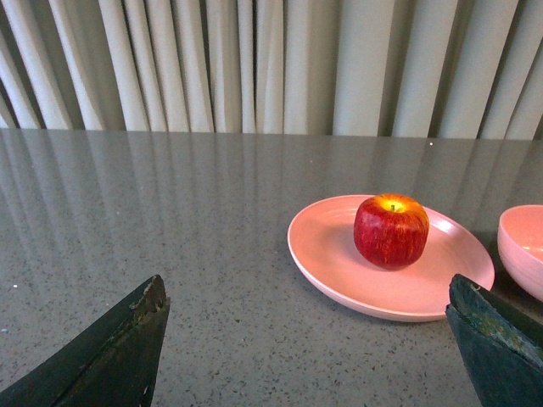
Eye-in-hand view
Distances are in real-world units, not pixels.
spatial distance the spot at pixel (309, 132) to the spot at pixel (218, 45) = 10.1 in
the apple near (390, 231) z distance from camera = 11.9 in
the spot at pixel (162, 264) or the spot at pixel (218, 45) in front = the spot at pixel (162, 264)
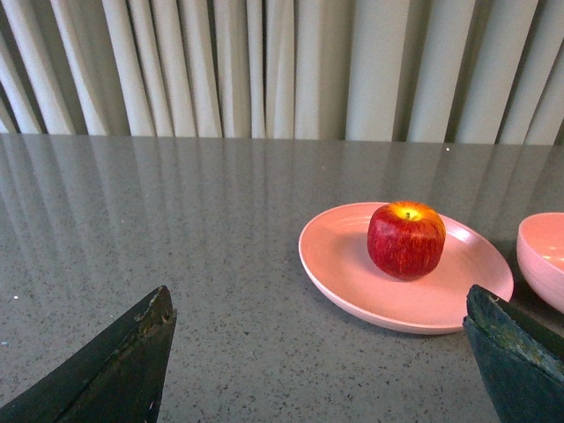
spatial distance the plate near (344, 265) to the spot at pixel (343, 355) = 4.2 in
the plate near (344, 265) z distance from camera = 14.1 in
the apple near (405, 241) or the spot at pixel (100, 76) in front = the apple near (405, 241)
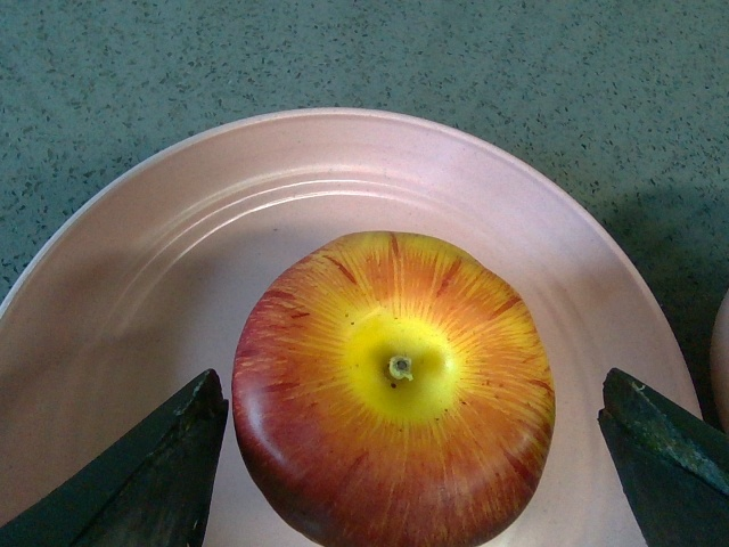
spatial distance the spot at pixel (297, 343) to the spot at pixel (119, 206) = 3.4 in
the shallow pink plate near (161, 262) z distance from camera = 5.7 in
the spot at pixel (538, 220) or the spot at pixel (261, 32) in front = the spot at pixel (538, 220)
